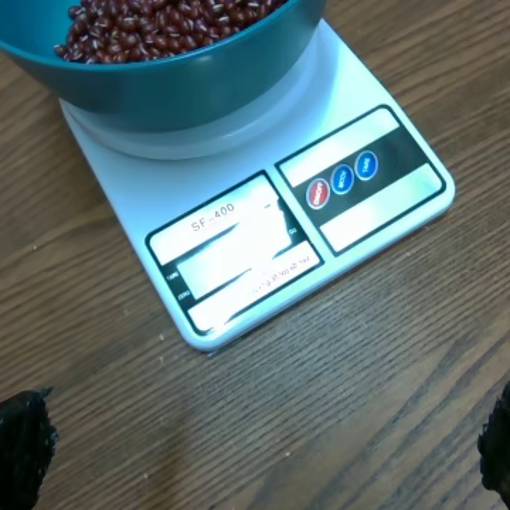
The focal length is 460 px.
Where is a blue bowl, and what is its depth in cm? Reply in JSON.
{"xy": [176, 92], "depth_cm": 17.1}
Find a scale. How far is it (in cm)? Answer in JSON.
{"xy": [261, 199], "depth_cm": 22.6}
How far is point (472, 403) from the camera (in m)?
0.205
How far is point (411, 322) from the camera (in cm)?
22.0
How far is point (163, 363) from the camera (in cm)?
22.0
